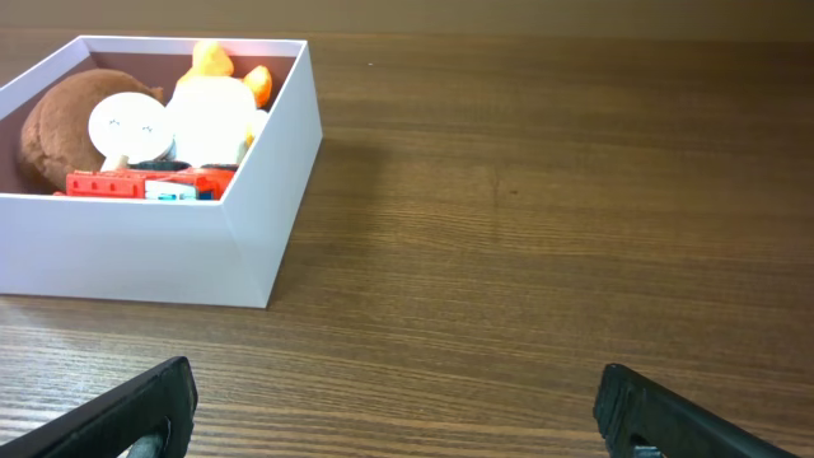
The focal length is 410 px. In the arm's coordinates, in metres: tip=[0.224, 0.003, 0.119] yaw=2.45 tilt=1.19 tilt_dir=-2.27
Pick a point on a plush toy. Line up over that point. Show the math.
Plush toy: pixel (57, 152)
Spot straight below the gripper: below the picture
Offset right in the picture ≈ -0.226 m
Offset up in the picture ≈ 0.177 m
Picture right, in the arm's axes = (cos(yaw), sin(yaw)) = (cos(2.45), sin(2.45)) = (-0.770, 0.638)
Picture up, in the arm's axes = (-sin(yaw), cos(yaw)) = (-0.638, -0.770)
Move = offset right × picture right + offset up × picture up = -0.226 × (-0.770, 0.638) + 0.177 × (-0.638, -0.770) = (0.061, -0.280) m
Goal = tip + move = (0.224, 0.003) + (0.061, -0.280) = (0.285, -0.277) m
Length of the move = √(0.061² + (-0.280)²) = 0.287 m
Already lined up (within 0.02 m)? 0.287 ≥ 0.02, so no
